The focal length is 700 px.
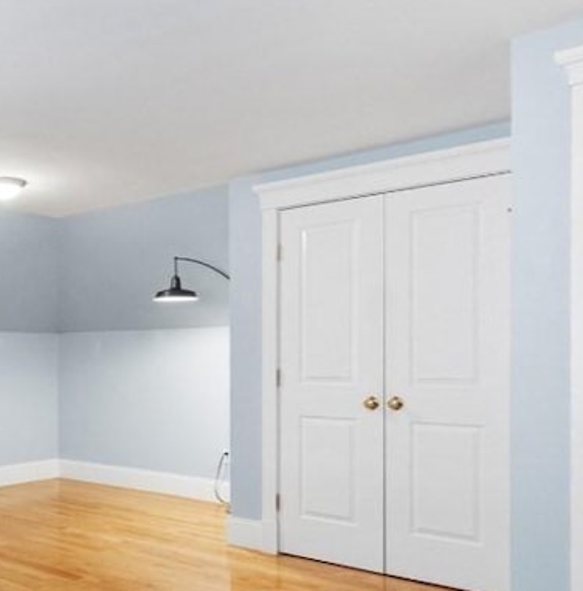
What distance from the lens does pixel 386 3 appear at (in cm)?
241

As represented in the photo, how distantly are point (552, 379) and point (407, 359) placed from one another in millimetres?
1352

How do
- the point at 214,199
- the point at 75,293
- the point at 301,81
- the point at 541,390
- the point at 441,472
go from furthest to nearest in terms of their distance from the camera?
1. the point at 75,293
2. the point at 214,199
3. the point at 441,472
4. the point at 301,81
5. the point at 541,390

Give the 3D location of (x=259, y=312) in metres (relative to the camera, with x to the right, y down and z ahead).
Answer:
(-0.20, 0.11, 4.36)

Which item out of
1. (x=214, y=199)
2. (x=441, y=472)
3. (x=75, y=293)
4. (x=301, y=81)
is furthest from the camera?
(x=75, y=293)

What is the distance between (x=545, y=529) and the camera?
7.88 ft

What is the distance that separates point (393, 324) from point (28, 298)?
3851 mm

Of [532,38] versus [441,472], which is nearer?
[532,38]

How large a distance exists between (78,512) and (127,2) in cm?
408

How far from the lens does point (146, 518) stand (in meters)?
5.09

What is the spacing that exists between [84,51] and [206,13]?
596mm

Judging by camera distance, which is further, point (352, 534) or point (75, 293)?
point (75, 293)

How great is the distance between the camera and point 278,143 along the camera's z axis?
3885 millimetres

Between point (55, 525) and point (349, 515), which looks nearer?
point (349, 515)

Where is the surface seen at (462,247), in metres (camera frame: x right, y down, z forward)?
(0.88, -0.24, 3.60)

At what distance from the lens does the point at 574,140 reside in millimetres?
2447

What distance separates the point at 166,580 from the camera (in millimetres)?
3670

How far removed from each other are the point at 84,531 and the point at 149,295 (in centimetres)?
197

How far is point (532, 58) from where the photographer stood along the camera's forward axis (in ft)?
8.52

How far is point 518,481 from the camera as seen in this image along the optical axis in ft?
8.14

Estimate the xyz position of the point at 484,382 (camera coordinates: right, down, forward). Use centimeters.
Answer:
(98, 44, 349)

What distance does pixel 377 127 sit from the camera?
3.64m

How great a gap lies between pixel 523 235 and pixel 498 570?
179 centimetres
